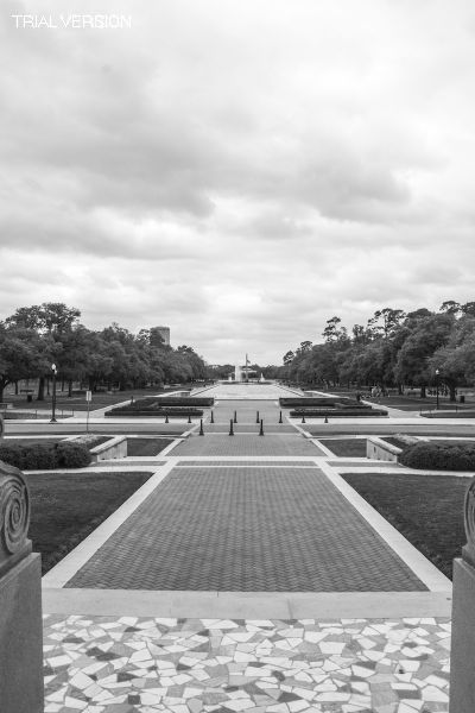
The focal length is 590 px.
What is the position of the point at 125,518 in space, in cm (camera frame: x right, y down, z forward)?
(-224, 324, 1186)

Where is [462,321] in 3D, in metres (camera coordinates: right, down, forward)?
(20.70, -3.22, 54.62)

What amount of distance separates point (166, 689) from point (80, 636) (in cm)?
153

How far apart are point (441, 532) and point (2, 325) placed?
4873 centimetres

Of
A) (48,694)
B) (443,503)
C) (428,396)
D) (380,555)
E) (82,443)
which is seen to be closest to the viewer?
(48,694)

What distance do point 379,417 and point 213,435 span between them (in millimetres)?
14221

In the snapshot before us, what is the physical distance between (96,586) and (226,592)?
1.80 meters

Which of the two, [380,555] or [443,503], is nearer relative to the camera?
[380,555]

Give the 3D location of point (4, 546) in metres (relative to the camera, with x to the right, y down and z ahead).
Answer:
(-1.64, 1.33, 4.17)

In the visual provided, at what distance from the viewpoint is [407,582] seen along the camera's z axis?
822 centimetres

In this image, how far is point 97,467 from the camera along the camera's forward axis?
18.2 meters

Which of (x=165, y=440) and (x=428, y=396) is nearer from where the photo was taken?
(x=165, y=440)

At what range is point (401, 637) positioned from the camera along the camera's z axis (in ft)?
21.0

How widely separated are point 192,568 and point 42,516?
13.6 feet

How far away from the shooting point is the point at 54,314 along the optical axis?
60281 mm

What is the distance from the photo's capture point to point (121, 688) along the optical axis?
211 inches

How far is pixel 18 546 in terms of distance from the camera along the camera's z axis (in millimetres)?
4383

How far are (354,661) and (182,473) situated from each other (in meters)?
11.7

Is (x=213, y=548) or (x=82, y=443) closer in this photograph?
(x=213, y=548)

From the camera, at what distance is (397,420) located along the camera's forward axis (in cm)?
3700

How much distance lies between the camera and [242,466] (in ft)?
60.7

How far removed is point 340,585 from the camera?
8.14 metres

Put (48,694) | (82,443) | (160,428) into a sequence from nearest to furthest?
(48,694)
(82,443)
(160,428)
